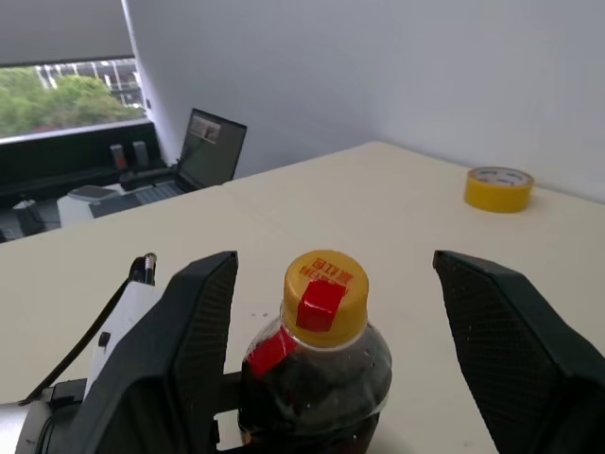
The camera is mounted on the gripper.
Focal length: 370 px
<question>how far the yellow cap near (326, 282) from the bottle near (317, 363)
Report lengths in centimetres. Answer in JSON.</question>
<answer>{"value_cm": 3.1}</answer>
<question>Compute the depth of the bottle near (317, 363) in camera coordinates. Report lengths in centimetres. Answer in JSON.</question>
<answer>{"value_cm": 12.3}</answer>
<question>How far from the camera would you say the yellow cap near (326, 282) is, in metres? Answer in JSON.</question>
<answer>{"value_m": 0.112}</answer>
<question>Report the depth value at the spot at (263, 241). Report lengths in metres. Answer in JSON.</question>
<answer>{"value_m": 0.455}</answer>
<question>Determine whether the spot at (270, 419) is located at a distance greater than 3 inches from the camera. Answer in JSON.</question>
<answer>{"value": true}</answer>
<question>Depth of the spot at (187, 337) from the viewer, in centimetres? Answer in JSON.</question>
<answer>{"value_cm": 6.3}</answer>
